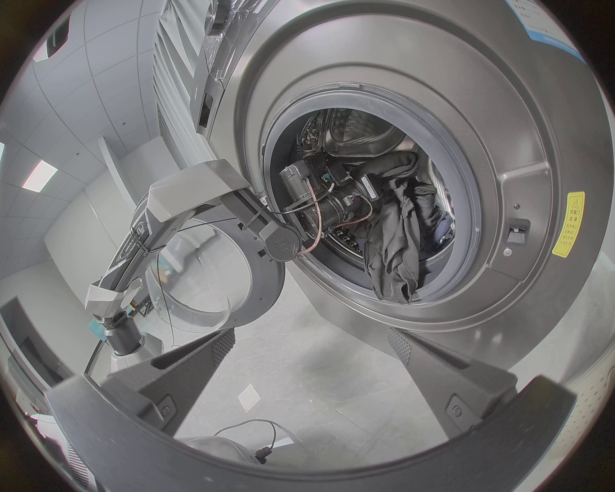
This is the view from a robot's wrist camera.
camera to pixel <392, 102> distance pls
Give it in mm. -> 89
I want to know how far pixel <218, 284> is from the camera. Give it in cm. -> 40.4
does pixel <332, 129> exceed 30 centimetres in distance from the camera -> yes
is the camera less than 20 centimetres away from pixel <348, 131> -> no
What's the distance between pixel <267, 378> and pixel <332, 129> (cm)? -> 88.1
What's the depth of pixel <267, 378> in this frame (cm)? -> 51.3
